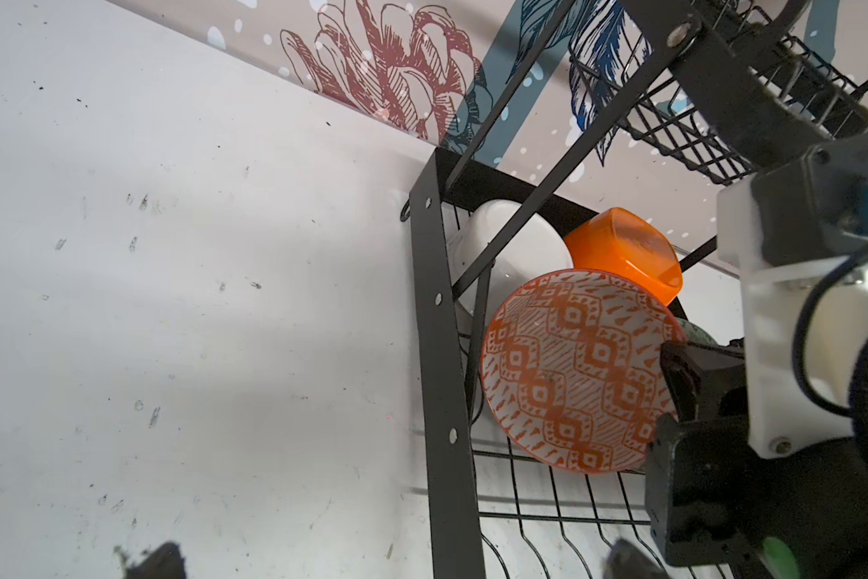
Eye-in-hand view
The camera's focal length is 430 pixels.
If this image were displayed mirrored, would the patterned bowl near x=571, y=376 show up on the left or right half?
left
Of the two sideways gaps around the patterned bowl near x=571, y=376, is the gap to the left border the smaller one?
no
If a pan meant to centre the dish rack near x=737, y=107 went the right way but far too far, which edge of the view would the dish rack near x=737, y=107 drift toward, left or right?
left
